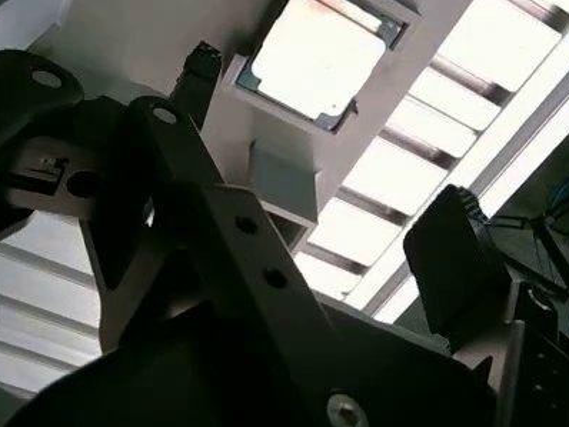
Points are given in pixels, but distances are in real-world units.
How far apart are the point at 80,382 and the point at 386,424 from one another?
0.113ft

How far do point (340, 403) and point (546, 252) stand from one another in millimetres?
1276

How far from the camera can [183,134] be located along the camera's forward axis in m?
0.106

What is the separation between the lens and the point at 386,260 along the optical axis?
31.4cm

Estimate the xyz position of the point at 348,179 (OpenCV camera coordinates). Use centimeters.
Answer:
(3.2, -1.7, 28.1)

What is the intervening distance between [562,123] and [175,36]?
180mm

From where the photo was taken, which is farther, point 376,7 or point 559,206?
point 559,206

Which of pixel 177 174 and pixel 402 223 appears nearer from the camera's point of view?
pixel 177 174

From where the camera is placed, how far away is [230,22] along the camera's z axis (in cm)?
22.7

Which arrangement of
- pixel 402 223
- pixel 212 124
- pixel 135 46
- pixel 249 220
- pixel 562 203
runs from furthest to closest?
pixel 562 203 > pixel 402 223 > pixel 212 124 > pixel 135 46 > pixel 249 220

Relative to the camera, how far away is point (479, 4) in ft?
0.747

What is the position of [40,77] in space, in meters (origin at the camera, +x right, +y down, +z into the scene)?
(-0.043, -0.024, 0.099)

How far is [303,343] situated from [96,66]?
203 millimetres

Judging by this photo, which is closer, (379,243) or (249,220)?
(249,220)

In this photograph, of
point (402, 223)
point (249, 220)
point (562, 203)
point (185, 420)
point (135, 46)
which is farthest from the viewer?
point (562, 203)

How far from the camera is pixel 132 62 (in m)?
0.237

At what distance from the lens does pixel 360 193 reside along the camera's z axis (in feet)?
0.941

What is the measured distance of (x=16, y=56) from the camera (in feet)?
0.329

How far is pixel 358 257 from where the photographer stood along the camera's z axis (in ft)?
1.025

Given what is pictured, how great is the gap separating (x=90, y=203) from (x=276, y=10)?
140 mm

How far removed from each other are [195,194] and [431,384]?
0.149 ft

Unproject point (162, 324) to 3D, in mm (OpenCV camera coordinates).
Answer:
(-16, 15, 76)

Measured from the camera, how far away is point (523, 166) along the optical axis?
10.85 inches
